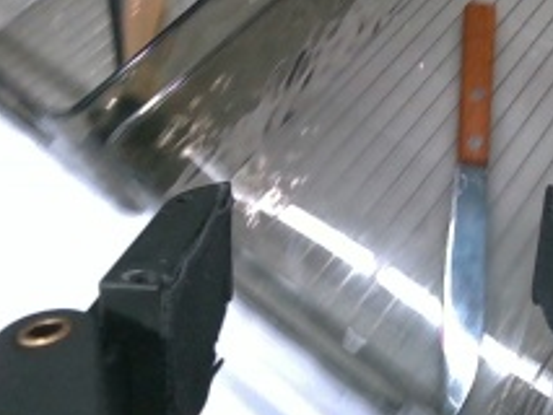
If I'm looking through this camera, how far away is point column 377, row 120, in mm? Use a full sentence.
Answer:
Point column 377, row 120 sits 264 mm from the camera.
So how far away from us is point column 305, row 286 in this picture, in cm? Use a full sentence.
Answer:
Seen from the camera, point column 305, row 286 lies at a depth of 23.2 cm.
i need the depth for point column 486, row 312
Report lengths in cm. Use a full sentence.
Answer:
Point column 486, row 312 lies at roughly 21.8 cm from the camera.
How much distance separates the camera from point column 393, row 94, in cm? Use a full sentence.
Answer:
Point column 393, row 94 has a depth from the camera of 26.9 cm.
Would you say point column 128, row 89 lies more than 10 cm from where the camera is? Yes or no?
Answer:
yes
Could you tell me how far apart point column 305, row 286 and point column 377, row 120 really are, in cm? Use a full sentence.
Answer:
Between point column 305, row 286 and point column 377, row 120, the distance is 8.8 cm.
